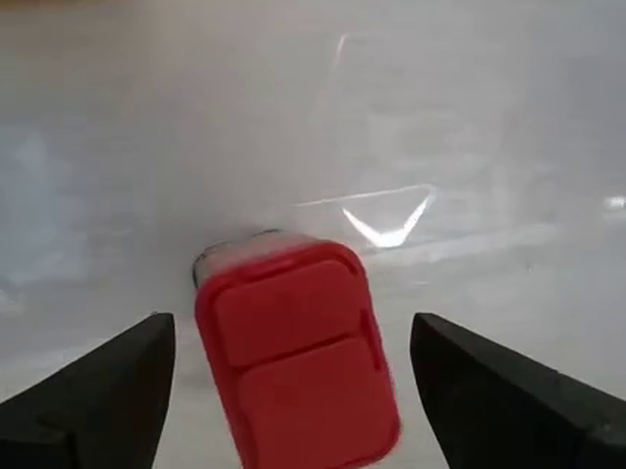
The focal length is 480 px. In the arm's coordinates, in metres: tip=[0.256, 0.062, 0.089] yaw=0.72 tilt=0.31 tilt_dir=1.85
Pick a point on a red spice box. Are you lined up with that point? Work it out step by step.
Red spice box: at (294, 359)
Spot straight below the gripper: (285, 324)
Error right in the image ≈ 0.002 m
Error up in the image ≈ -0.010 m
Image right, in the arm's axes = (cos(yaw), sin(yaw)) = (cos(0.72), sin(0.72)) = (0.752, 0.659)
Image up, in the arm's axes = (-sin(yaw), cos(yaw)) = (-0.659, 0.752)
Move = error right × image right + error up × image up = 0.002 × (0.752, 0.659) + (-0.010) × (-0.659, 0.752) = (0.008, -0.006) m
Target = tip + move = (0.256, 0.062) + (0.008, -0.006) = (0.264, 0.056) m
Length of the move = √(0.008² + (-0.006)²) = 0.010 m
Lined up (within 0.02 m)? 0.010 < 0.02, so yes
